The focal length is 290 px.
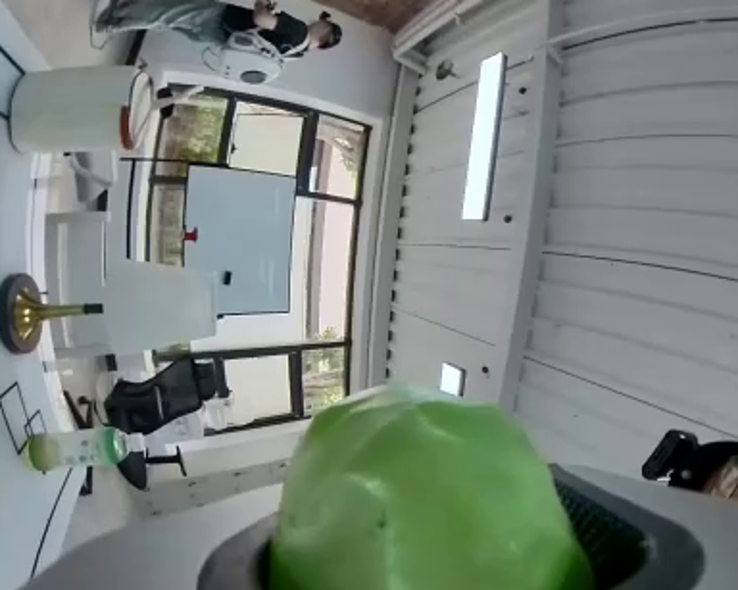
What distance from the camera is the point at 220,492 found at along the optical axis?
247.9 centimetres

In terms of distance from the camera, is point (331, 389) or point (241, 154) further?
point (331, 389)

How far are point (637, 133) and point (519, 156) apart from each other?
82.4cm

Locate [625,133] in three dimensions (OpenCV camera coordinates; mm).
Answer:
(1350, -983, 1128)

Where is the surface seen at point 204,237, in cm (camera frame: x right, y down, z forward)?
(-132.2, -47.1, 230.3)

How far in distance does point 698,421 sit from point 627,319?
0.66 metres

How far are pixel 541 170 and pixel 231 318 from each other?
312.6 cm

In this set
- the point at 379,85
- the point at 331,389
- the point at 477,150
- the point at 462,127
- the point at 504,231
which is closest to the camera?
the point at 477,150

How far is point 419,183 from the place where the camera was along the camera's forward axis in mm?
2923

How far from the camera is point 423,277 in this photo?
2.83 metres

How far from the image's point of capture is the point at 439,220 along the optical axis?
8.600 feet

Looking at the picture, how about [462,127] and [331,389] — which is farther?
[331,389]

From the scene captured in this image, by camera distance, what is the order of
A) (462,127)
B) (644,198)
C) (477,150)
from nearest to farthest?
(644,198) < (477,150) < (462,127)

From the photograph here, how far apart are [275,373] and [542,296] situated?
2.97 m

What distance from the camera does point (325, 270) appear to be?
3462 mm

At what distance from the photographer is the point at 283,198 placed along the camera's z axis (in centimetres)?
250.3

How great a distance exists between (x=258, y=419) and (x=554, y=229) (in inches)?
142.03

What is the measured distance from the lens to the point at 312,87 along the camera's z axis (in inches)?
107.80

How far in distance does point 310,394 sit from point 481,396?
227.1 cm

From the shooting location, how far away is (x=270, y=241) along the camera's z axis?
8.258 feet

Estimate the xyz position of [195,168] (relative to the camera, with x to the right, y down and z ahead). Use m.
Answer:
(-1.387, -0.993, 2.173)

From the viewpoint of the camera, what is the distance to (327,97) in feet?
9.25
